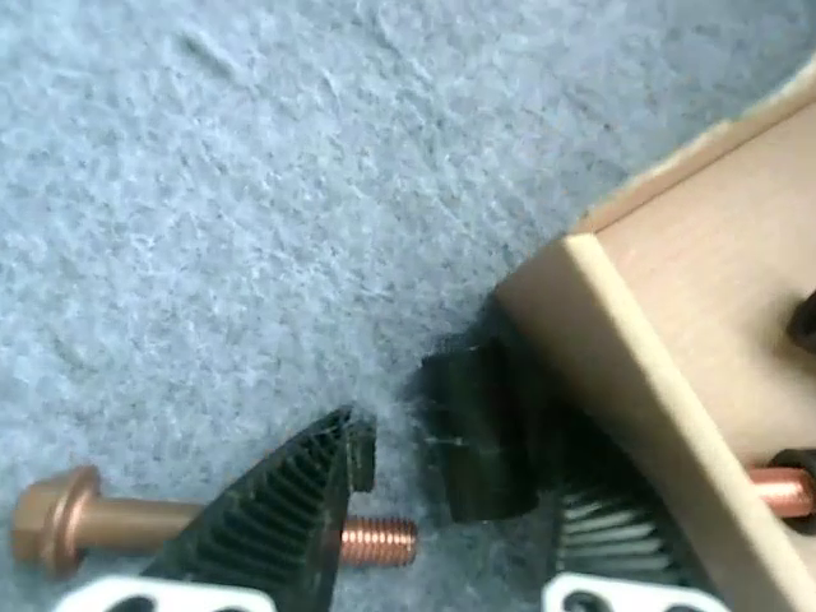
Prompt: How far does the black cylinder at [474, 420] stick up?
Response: The black cylinder at [474, 420] rises 0.6 inches from the tabletop.

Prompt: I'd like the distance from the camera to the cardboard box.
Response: The estimated depth of the cardboard box from the camera is 5.2 inches.

